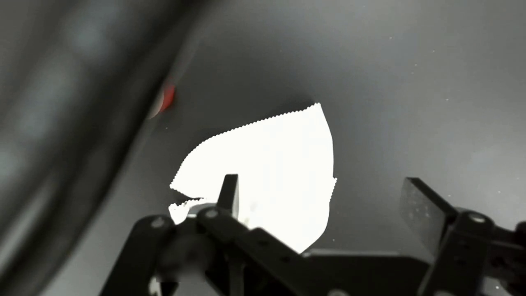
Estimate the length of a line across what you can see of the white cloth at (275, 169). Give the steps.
Actual span ≈ 12.8 cm
Edge pixels: (192, 150), (335, 184)
Span in pixels = √((335 − 192)² + (184 − 150)²) = 147 px
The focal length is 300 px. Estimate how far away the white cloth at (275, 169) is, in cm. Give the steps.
Depth = focal length × actual span ÷ span in pixels = 300 × 12.8 ÷ 147 = 26.1 cm
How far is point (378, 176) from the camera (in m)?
0.261
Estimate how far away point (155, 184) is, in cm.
27.4
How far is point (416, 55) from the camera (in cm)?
22.5
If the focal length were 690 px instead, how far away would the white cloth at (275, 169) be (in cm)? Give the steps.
Depth = focal length × actual span ÷ span in pixels = 690 × 12.8 ÷ 147 = 60.1 cm
